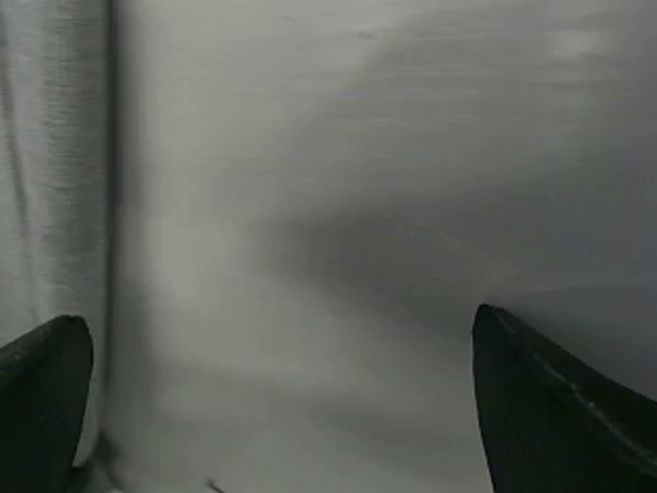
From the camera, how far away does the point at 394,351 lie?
166mm

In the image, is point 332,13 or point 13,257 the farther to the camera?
point 13,257

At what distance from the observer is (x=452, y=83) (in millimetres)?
126

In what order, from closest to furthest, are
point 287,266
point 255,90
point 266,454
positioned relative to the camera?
point 255,90 → point 287,266 → point 266,454

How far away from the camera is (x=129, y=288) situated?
0.203 metres

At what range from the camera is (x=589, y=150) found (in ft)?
0.395

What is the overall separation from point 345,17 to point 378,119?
0.058ft

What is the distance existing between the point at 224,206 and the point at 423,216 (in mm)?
45

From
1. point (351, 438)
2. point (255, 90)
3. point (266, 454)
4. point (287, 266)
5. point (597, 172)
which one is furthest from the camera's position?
point (266, 454)

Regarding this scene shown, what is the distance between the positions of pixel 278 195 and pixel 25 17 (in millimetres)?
64

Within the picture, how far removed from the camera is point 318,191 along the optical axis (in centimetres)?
15.3

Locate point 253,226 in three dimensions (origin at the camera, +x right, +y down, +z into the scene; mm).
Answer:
(-15, -4, 168)

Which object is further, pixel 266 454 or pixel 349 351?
pixel 266 454

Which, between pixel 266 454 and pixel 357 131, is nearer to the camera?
pixel 357 131

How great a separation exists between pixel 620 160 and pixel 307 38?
0.176 feet

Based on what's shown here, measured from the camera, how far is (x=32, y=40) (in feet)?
0.546

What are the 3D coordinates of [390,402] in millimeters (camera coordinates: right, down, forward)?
(13, 33, 176)

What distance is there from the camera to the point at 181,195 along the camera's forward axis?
0.173 m

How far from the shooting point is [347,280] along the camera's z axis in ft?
0.533

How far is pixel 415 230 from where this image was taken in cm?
14.6

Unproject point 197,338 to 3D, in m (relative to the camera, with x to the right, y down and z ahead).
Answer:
(-0.032, 0.022, 0.200)

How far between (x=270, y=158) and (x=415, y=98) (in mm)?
35
